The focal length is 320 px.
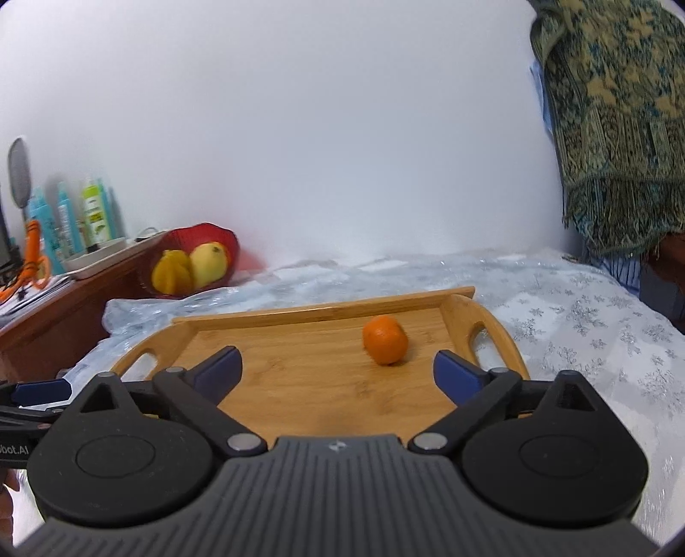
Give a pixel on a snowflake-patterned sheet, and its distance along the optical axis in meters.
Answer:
[578,326], 0.257 meters

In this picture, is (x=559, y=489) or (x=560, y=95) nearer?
(x=559, y=489)

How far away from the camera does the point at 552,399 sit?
0.065 m

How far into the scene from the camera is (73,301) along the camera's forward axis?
0.398 metres

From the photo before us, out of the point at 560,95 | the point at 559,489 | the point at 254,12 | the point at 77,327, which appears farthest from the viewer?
the point at 254,12

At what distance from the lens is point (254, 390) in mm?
256

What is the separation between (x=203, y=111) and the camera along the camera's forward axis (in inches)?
23.98

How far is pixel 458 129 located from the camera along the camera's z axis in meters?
0.554

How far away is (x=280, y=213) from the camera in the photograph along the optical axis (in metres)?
0.672

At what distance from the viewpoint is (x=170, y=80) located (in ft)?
1.923

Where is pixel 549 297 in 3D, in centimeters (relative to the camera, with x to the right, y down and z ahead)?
(25.4, 2.9, 32.5)

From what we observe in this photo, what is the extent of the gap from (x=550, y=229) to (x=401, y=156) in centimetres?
36.7

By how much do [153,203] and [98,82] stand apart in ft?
1.483

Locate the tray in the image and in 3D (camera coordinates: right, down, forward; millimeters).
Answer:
[300,377], at (-34, 90, 265)

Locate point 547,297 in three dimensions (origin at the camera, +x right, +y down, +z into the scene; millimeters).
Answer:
(254, 29, 329)

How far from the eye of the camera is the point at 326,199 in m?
0.647

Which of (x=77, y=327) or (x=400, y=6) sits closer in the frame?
(x=77, y=327)

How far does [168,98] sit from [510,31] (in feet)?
2.602

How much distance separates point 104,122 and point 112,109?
0.168 ft
